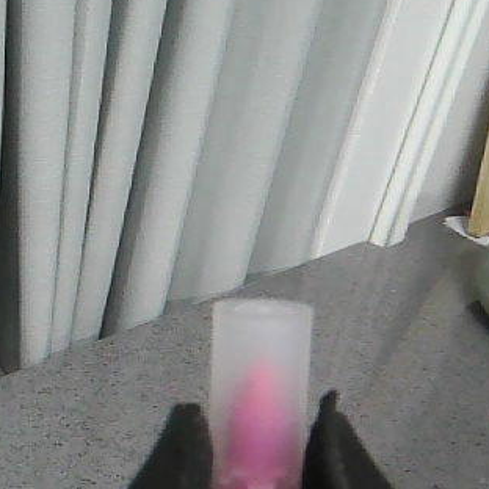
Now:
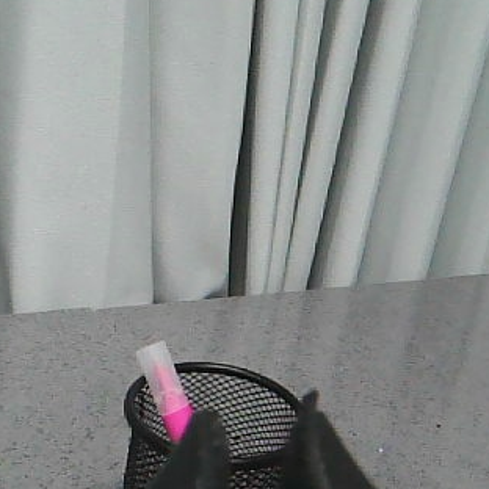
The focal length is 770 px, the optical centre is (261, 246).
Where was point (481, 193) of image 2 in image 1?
[304, 177]
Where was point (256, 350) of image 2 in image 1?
[46, 486]
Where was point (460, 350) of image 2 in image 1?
hidden
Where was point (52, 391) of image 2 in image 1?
out of view
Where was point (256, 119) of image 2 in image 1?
[21, 135]
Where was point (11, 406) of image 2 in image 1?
out of view
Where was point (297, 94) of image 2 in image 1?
[79, 97]
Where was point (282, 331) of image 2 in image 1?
[80, 435]
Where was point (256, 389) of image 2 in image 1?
out of view
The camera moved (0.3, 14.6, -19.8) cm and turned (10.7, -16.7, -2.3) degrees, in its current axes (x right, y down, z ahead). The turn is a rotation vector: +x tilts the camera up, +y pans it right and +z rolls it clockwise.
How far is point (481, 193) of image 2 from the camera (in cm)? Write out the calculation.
Match in image 1: (304, 177)
Lens distortion: small
Corrected for the turn = (304, 177) rotated by (-10.7, 16.7, 2.3) degrees = (540, 329)
Shift in y = 329 - 193 = 136 px
Pixels from centre = 329 - 246 = 83 px
Depth = (focal length * move down - pixels from centre * move ahead) / shift = (770 * 14.6 - 83 * (-19.8)) / 136 = (11242 - (-1643.4)) / 136 = 12885.4 / 136 = 94.7 cm
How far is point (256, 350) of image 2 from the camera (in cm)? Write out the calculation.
Match in image 1: (46, 486)
Lens distortion: small
Corrected for the turn = (46, 486) rotated by (-10.7, 16.7, 2.3) degrees = (256, 638)
Shift in y = 638 - 350 = 288 px
Pixels from centre = 638 - 246 = 392 px
Depth = (focal length * move down - pixels from centre * move ahead) / shift = (770 * 14.6 - 392 * (-19.8)) / 288 = (11242 - (-7761.6)) / 288 = 19003.6 / 288 = 66.0 cm
